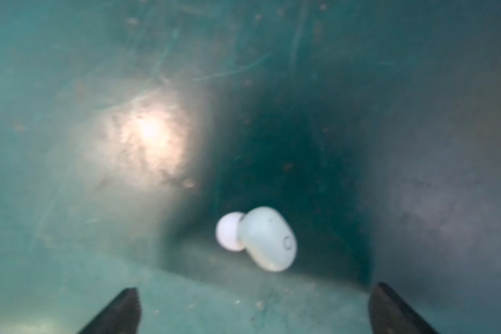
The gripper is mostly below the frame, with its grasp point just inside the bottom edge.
- Along the direction of approach, how far does the earbud at [258, 231] lie ahead of the tips? Reply in plain English.
- Roughly 0.9 centimeters ahead of the tips.
- Alignment to the earbud at [258, 231], two components please: lateral and vertical. Reply in plain English.
- Translate 0.0 centimeters left and 2.5 centimeters up.
